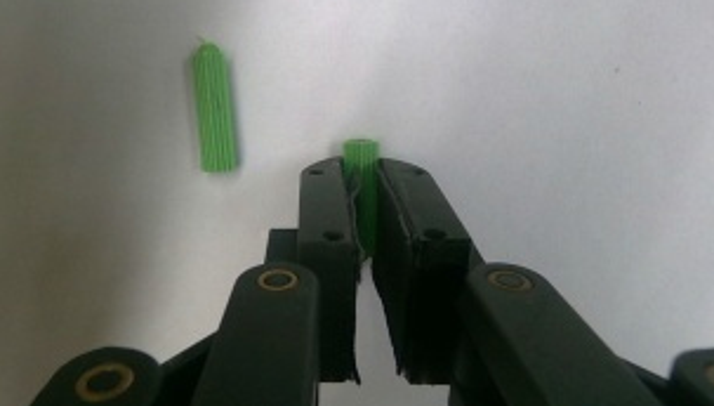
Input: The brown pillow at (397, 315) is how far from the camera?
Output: no brown pillow in view
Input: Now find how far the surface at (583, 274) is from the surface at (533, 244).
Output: 1.3 centimetres
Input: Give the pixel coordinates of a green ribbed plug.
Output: (359, 156)
